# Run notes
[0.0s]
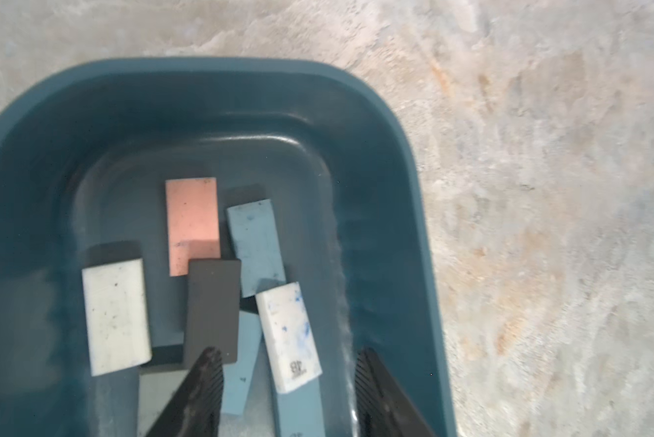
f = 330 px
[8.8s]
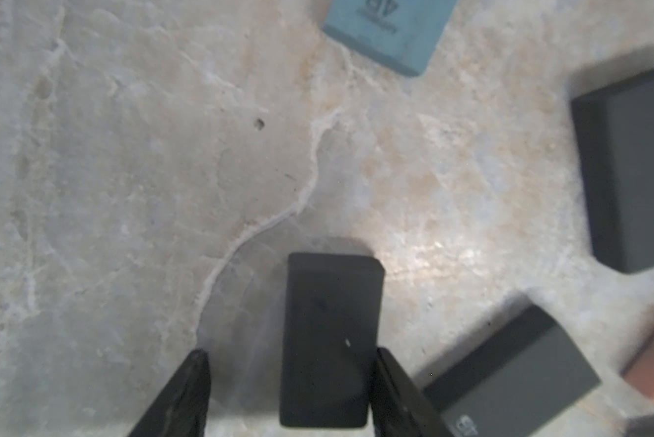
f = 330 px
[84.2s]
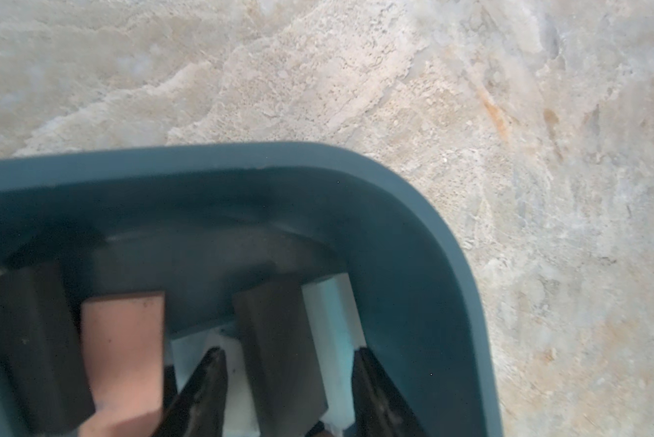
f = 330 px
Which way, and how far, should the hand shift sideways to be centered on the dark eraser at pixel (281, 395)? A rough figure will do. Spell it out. left by three millimetres
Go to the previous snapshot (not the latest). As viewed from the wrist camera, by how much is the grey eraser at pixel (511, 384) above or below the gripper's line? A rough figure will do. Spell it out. down by one millimetre
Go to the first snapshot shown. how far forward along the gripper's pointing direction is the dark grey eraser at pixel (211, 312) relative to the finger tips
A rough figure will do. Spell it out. forty-eight millimetres
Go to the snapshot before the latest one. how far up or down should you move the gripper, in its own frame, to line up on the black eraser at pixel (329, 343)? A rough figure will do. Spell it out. up by thirteen millimetres
